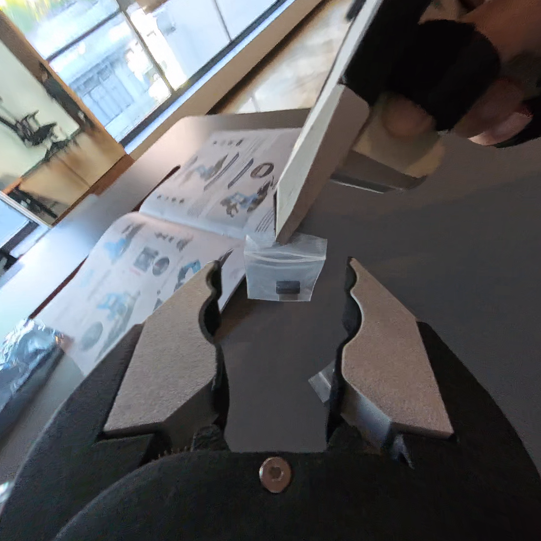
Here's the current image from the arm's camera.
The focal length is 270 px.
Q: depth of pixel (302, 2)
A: Pixel (302, 2) sits about 426.1 centimeters away.
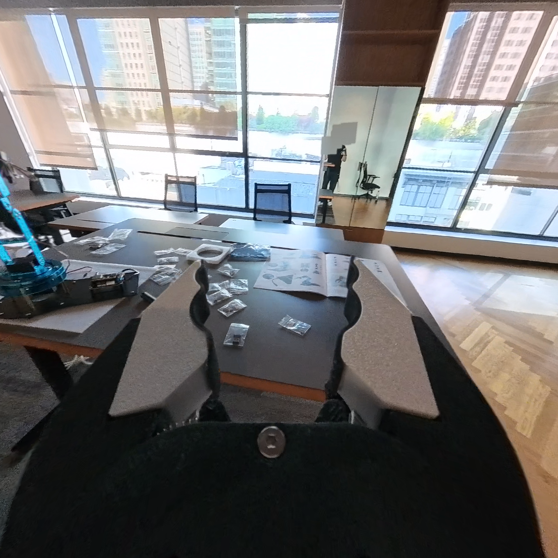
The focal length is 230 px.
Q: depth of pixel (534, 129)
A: Pixel (534, 129) sits about 287.8 centimeters away.
